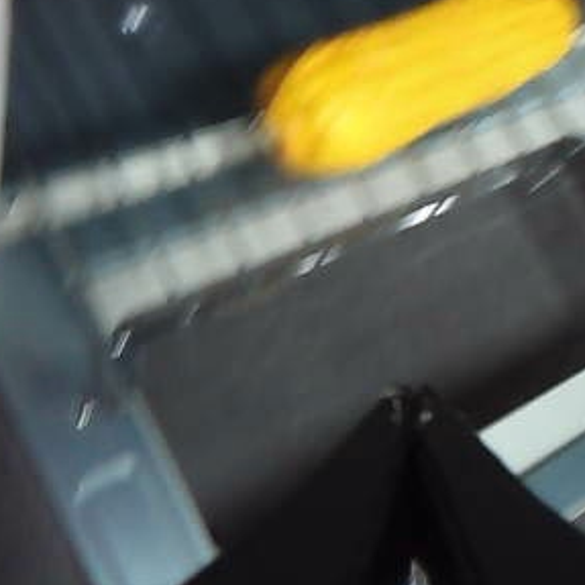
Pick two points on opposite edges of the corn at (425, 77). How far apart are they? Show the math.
Real size ≈ 3.8 cm
Opposite edges: (395, 17), (448, 122)
Apparent size = √((448 − 395)² + (122 − 17)²) = 118 px
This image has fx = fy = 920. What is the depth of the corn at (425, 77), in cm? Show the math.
Distance = focal length × real size ÷ apparent size = 920 × 3.8 ÷ 118 = 29.6 cm
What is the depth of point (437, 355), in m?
0.374
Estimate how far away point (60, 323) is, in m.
0.283
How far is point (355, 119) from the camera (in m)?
0.267
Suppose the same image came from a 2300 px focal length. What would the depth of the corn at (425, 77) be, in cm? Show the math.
Distance = focal length × real size ÷ apparent size = 2300 × 3.8 ÷ 118 = 74.1 cm
